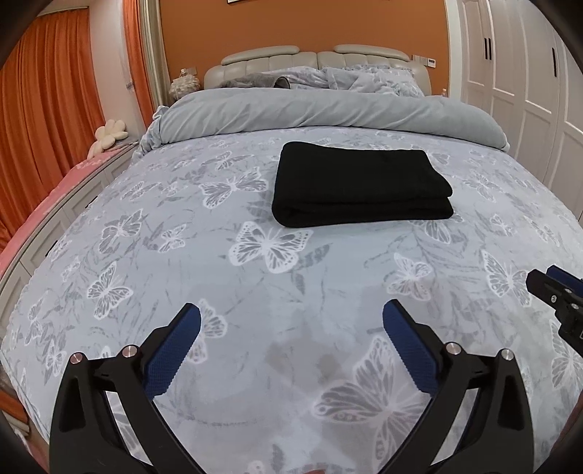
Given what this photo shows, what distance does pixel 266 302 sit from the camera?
242 mm

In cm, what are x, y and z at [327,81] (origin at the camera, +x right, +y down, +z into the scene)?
(21.3, -87.8, 104.2)

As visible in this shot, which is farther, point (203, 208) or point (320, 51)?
point (320, 51)

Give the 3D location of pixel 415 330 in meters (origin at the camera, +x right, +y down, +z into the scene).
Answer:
(0.054, 0.040, 0.079)

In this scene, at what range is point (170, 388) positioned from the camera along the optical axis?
16.4 centimetres

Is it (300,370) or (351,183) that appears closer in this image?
(300,370)

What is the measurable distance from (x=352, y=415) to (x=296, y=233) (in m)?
0.248

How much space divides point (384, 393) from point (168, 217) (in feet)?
1.460

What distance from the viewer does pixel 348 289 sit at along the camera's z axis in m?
0.243

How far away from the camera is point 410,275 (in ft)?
0.805

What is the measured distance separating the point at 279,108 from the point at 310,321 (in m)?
0.826

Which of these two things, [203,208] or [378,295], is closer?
[378,295]

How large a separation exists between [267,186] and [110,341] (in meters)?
0.389

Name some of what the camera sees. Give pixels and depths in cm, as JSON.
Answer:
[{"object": "rolled-back grey blanket", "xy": [328, 113], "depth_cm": 75.5}, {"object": "pants", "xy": [360, 186], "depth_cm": 31.6}, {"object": "bed cover", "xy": [254, 276], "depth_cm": 27.1}]

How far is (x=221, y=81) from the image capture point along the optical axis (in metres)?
1.391

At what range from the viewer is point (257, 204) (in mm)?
396

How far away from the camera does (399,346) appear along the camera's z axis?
0.089 meters

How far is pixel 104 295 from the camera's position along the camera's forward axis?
0.255 metres
